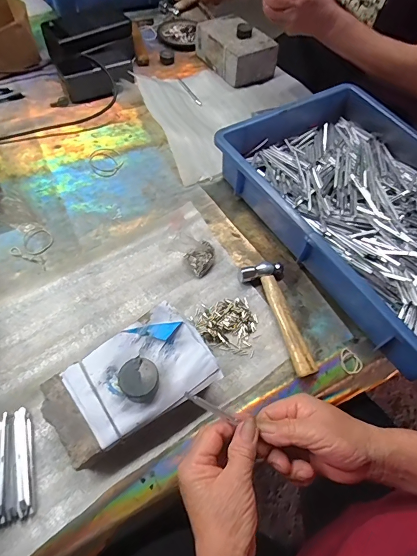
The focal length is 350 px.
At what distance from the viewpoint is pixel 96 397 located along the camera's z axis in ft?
1.121

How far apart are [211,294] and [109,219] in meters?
0.189

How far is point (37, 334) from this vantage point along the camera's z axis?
402 mm

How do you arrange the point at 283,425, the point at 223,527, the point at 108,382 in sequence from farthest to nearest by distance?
the point at 108,382 → the point at 283,425 → the point at 223,527

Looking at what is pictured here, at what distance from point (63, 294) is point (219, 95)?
1.589 ft

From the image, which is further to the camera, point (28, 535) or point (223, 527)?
point (28, 535)

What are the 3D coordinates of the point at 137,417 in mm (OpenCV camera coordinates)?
(-69, 135, 337)

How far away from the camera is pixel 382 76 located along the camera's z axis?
24.61 inches

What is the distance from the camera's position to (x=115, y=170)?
557 mm

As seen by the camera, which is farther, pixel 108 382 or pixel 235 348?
pixel 235 348

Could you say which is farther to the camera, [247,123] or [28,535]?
[247,123]

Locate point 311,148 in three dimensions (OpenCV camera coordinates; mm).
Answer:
(168, -211, 571)

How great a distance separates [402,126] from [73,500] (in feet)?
2.146

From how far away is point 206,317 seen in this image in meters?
0.439

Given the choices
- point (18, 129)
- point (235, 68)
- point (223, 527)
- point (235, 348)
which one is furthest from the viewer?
point (235, 68)

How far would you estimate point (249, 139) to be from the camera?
1.803 feet

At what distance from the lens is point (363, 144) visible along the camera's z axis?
1.862 ft

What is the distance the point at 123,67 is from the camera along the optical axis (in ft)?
2.012

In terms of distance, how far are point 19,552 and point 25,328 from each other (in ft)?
0.694

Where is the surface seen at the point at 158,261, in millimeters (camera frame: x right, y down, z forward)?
(-68, -23, 476)

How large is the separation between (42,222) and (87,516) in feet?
1.195

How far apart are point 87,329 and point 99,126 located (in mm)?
381

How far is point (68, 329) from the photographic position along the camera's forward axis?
40.7 cm
